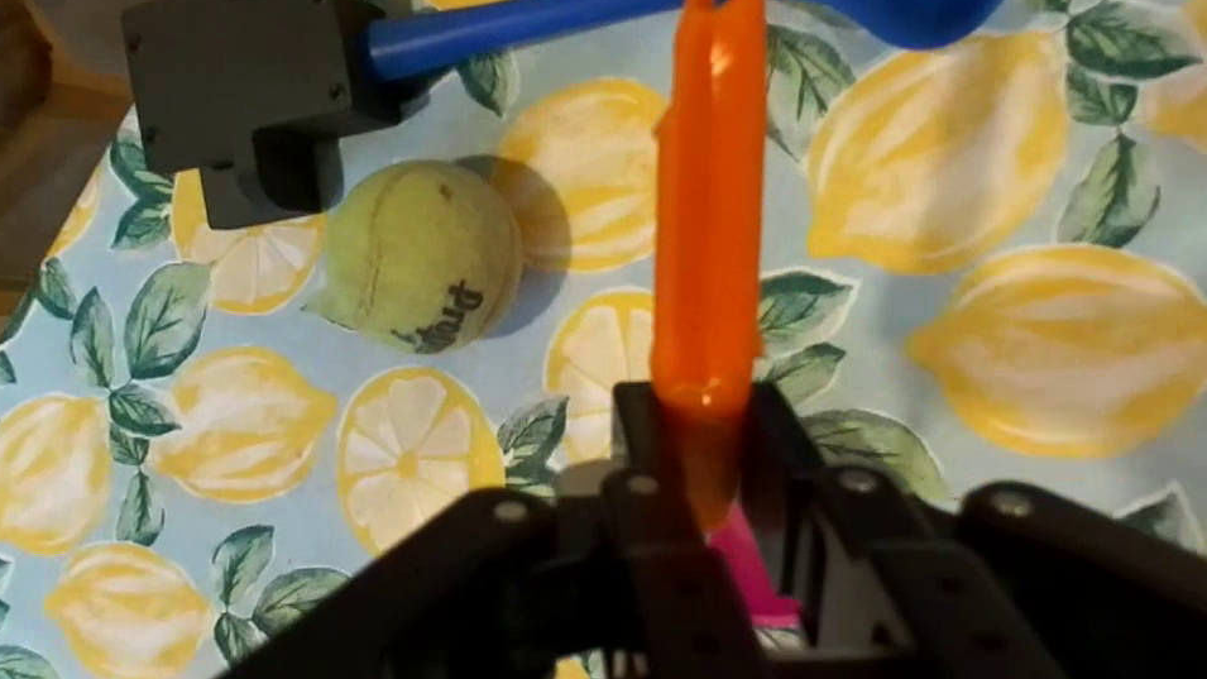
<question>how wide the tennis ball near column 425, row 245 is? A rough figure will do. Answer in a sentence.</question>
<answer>In reality, the tennis ball near column 425, row 245 is 6cm wide.</answer>
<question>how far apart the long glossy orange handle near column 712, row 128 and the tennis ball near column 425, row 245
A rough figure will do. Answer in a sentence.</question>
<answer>The actual distance between the long glossy orange handle near column 712, row 128 and the tennis ball near column 425, row 245 is close to 15cm.</answer>
